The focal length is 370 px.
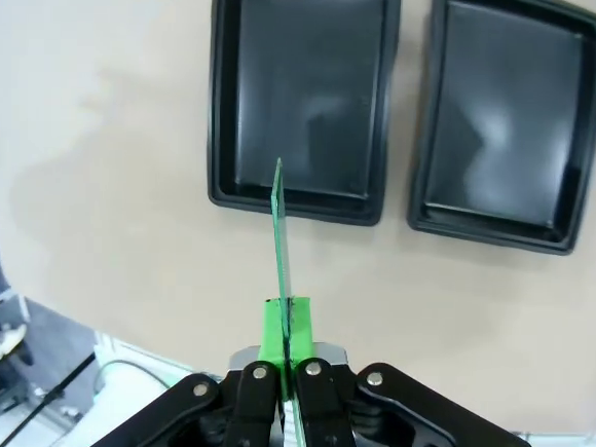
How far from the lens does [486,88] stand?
24.3 cm

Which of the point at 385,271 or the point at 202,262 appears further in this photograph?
the point at 202,262

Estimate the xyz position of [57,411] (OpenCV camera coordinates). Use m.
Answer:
(-2.006, 1.543, 2.347)

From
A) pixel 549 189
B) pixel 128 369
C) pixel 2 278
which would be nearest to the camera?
pixel 549 189

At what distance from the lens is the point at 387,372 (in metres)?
0.098

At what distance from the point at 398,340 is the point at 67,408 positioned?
2997 millimetres

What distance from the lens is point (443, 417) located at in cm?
8.1

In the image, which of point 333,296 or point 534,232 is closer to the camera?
point 534,232

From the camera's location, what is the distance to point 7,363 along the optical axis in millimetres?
2272

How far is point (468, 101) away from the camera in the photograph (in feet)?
0.819

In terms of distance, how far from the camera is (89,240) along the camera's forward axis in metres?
0.395

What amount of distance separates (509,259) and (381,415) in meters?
0.246

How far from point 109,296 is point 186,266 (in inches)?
5.39

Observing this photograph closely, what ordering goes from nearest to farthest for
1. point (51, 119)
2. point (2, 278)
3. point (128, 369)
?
point (51, 119), point (128, 369), point (2, 278)

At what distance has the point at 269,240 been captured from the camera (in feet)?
1.088

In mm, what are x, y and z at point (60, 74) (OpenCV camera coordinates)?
(-269, -168, 337)

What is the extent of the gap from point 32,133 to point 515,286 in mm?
555

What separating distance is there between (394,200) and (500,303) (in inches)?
5.39

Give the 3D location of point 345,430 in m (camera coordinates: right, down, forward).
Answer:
(0.011, 0.048, 0.077)

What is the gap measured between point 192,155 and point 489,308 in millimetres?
301

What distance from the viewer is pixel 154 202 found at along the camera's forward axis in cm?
35.2

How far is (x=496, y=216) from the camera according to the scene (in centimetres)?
27.0

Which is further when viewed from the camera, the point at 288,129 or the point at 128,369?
the point at 128,369
